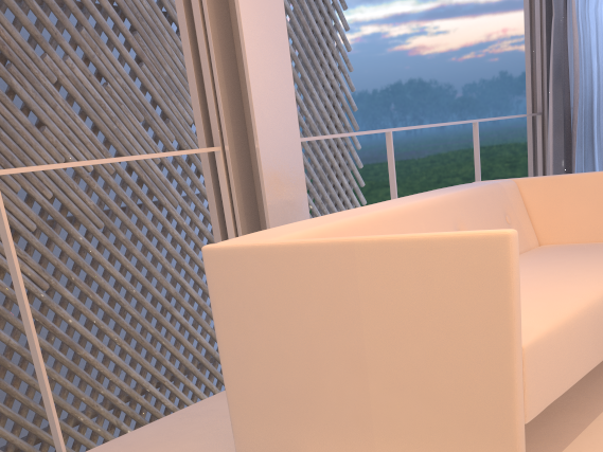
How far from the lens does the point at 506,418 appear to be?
1112mm

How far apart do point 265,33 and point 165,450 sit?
88 cm

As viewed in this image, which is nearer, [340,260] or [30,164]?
[340,260]

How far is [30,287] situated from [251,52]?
6.08 feet

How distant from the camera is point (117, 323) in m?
3.84

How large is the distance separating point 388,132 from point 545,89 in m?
1.15

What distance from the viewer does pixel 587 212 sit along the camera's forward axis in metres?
1.99

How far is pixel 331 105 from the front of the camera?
570cm

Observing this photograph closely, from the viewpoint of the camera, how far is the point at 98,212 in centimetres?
380

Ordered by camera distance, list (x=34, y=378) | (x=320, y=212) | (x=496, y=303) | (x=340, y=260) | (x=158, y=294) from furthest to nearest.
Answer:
(x=320, y=212) → (x=158, y=294) → (x=34, y=378) → (x=340, y=260) → (x=496, y=303)

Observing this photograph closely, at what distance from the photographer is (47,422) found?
5.03m

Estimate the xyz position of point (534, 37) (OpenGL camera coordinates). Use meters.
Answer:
(0.85, 0.65, -3.50)

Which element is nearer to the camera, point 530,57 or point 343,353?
point 343,353

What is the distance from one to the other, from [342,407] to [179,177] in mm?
3142

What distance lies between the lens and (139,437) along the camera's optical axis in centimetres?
162

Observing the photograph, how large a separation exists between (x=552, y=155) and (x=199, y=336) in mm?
1861

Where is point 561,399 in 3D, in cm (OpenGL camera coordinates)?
(46, -30, -153)

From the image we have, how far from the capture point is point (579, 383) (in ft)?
5.32

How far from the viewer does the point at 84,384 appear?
12.1ft

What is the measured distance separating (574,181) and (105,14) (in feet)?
8.56

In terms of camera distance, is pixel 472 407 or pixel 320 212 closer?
pixel 472 407

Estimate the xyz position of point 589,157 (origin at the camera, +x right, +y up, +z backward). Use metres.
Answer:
(1.06, 0.24, -3.40)

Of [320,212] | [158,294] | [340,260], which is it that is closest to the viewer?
[340,260]
